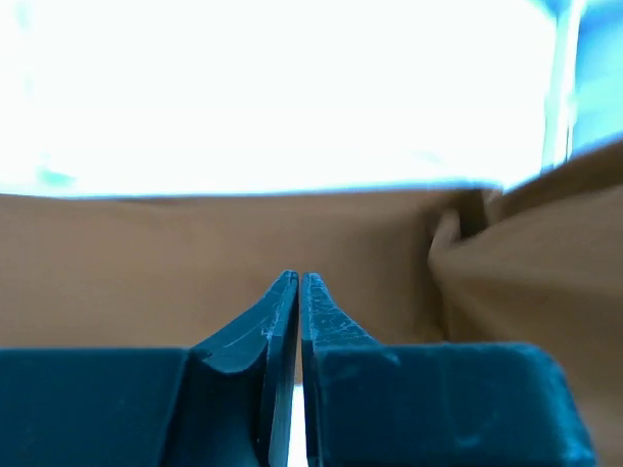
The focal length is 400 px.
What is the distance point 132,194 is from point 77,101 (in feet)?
0.252

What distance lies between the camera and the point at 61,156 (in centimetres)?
29.1

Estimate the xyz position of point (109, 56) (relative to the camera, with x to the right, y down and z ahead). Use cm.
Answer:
(-15.5, -13.6, 30.6)

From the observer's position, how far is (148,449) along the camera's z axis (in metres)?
0.029

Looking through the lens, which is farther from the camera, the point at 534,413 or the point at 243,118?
the point at 243,118

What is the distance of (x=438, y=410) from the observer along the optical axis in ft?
0.101

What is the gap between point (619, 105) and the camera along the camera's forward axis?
684 millimetres

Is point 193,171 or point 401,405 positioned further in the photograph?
point 193,171

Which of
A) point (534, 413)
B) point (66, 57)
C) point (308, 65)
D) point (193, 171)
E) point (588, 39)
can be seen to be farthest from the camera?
point (588, 39)

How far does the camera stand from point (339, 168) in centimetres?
43.0

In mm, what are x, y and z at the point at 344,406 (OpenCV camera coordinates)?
(3, 13, 31)

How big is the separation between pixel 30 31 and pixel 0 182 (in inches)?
4.22

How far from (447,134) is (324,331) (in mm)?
496

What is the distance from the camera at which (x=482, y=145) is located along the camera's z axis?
1.862 ft

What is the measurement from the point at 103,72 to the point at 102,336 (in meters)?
0.203

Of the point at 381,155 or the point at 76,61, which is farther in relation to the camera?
the point at 381,155

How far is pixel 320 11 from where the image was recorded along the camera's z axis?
41.1 centimetres

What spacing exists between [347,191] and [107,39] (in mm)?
257

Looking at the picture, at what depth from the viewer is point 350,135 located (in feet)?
1.434

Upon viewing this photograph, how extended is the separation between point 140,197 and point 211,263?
81mm

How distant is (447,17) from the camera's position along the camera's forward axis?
0.520 metres

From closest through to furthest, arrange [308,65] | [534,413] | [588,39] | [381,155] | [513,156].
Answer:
[534,413] → [308,65] → [381,155] → [513,156] → [588,39]

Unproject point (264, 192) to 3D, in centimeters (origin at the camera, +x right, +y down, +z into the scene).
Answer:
(-4.5, -3.9, 38.2)
